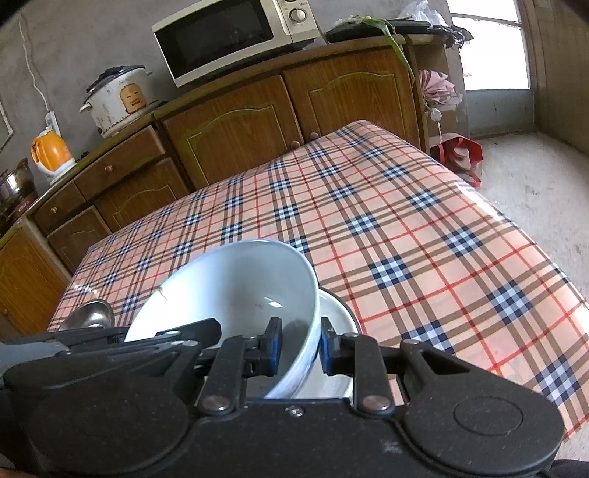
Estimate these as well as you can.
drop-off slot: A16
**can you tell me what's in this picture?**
a black gripper is holding a white bowl over a table with a checked cloth, with wooden cabinets, a microwave and a cooker pot behind it.

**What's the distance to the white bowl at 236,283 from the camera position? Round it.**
17 cm.

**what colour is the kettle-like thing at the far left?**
orange and white

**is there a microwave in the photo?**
yes, there's one on top of the wooden cabinets.

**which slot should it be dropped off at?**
it should go to slot A16.

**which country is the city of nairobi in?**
kenya

